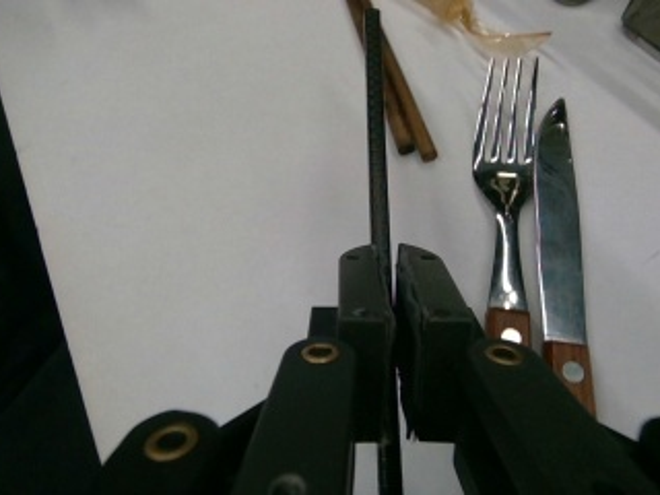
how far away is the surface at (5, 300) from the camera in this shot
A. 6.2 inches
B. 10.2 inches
B

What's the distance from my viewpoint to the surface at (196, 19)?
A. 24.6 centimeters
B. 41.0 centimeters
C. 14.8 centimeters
A

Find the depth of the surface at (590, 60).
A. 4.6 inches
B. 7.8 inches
B

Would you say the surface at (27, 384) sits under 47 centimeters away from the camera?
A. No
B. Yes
B

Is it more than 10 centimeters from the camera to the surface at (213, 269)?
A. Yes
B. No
A

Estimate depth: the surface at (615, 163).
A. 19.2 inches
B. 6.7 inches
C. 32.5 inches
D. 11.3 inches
B

